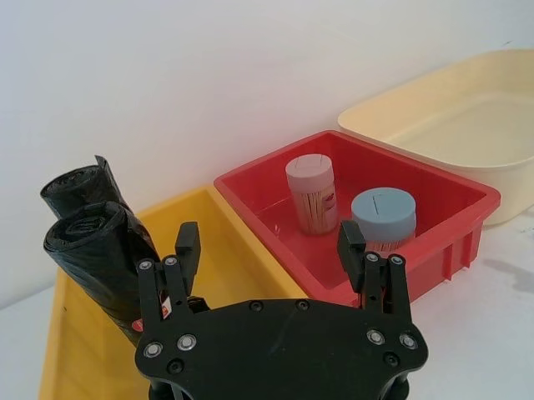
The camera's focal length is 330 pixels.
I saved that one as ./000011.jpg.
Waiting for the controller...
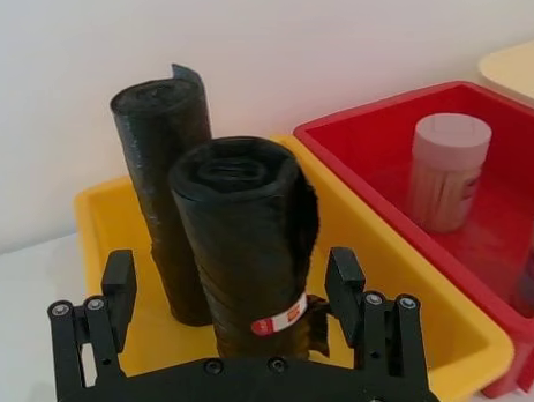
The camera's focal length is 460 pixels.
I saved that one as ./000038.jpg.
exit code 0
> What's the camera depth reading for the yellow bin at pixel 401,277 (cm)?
25.4 centimeters
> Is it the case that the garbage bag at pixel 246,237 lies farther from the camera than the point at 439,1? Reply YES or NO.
NO
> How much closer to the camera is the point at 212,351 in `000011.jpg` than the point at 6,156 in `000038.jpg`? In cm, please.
24.6 centimeters
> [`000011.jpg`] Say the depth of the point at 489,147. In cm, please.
45.6 centimeters
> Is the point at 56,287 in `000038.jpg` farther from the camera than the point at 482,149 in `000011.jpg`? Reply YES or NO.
NO
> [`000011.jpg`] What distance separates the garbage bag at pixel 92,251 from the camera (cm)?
17.0 centimeters
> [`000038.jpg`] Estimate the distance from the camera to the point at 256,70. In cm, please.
41.3 centimeters
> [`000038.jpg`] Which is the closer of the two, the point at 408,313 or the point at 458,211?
the point at 408,313
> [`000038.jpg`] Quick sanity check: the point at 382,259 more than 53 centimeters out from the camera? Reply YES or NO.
NO
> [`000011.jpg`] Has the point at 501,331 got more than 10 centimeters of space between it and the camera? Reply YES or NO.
YES
